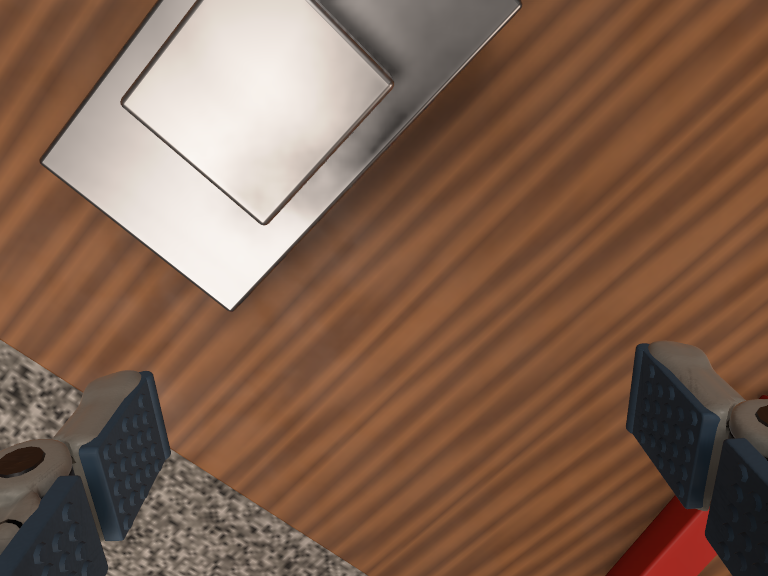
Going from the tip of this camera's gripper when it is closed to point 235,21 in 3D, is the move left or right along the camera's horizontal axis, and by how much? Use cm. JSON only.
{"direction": "left", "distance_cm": 4.4}

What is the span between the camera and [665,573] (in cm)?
32.2

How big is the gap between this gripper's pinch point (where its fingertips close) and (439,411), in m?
0.17

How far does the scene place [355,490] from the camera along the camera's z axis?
32.1 centimetres

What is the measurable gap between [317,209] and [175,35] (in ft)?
0.24

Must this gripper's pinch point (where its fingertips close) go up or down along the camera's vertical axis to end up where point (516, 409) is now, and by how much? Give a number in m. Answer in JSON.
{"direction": "down", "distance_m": 0.036}

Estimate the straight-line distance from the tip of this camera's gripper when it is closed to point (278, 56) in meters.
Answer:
0.10

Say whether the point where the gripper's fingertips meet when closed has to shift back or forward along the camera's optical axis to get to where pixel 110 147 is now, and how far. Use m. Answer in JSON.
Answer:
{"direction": "forward", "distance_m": 0.067}

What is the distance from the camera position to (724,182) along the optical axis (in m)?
0.26

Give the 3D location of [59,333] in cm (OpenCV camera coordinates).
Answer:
(-15.2, 2.1, 28.1)

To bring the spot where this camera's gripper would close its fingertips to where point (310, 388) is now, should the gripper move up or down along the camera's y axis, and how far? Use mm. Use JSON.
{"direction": "down", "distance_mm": 24}

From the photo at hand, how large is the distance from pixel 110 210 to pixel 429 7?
129mm

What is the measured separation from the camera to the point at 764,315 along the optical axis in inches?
11.25

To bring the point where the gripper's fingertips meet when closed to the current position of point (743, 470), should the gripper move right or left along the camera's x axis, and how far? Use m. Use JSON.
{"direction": "right", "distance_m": 0.054}

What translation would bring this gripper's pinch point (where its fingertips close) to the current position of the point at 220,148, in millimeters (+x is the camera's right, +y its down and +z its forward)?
(-51, -66, 41)

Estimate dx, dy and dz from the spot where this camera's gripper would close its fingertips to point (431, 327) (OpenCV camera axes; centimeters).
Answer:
(2.0, -0.6, 14.7)

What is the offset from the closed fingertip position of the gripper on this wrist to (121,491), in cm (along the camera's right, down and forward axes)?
(-5.3, 1.4, -2.3)

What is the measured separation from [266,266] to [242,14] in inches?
3.50

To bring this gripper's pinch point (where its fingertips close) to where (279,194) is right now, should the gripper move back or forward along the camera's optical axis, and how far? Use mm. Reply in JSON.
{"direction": "forward", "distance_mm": 46}

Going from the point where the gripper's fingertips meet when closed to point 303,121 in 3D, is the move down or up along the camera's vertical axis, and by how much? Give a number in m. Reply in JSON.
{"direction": "up", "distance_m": 0.074}
